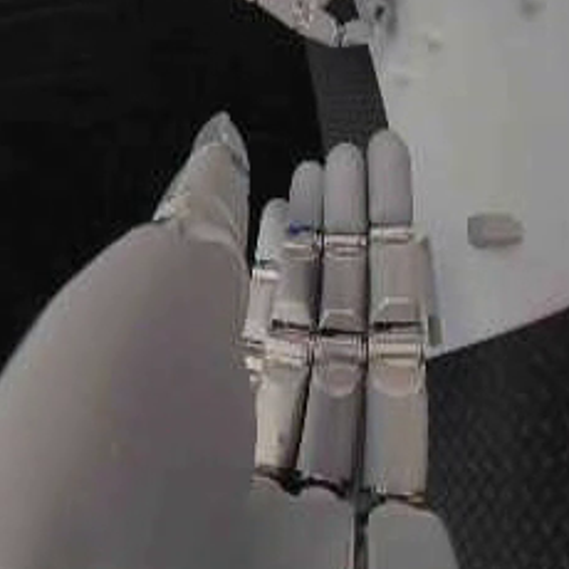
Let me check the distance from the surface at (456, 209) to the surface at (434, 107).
5.7cm
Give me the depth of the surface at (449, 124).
20.0cm
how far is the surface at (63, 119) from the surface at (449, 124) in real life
100.2cm
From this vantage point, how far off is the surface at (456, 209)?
20.1cm
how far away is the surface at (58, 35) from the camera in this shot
95.6cm
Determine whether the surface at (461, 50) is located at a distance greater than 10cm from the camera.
yes
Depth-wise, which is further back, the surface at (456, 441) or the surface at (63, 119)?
the surface at (63, 119)
